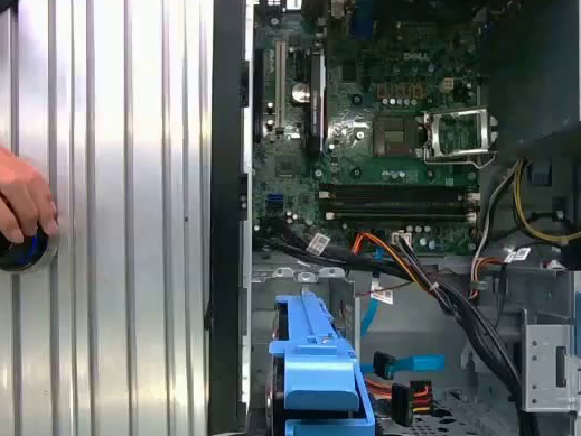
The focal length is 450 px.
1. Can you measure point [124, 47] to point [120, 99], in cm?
5.5cm
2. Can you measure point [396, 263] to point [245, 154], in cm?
18.5cm
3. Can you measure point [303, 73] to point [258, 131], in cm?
7.4cm
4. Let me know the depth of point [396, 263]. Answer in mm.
404mm
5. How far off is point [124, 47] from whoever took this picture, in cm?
47.0cm
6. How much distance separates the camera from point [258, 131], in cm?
44.6cm
